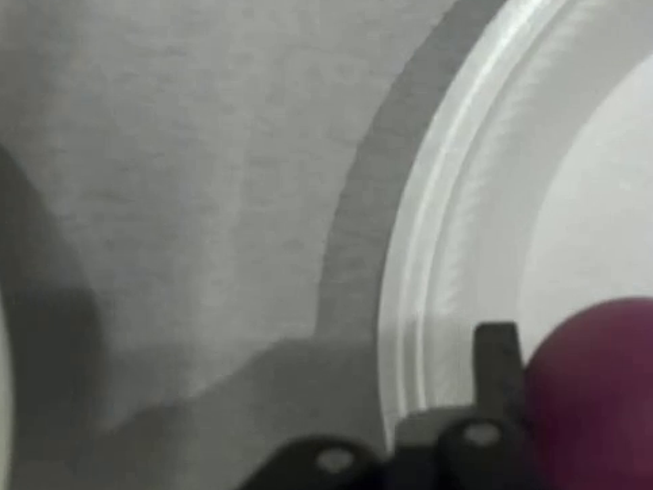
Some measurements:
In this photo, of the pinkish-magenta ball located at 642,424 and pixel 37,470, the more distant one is pixel 37,470.
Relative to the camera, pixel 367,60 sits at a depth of 8.5 inches.
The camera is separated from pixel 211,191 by 8.5 inches.
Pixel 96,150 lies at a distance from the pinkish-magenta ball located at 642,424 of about 5.0 inches.
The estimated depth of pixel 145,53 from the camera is 8.3 inches.
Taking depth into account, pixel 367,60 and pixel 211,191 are 1.7 inches apart.
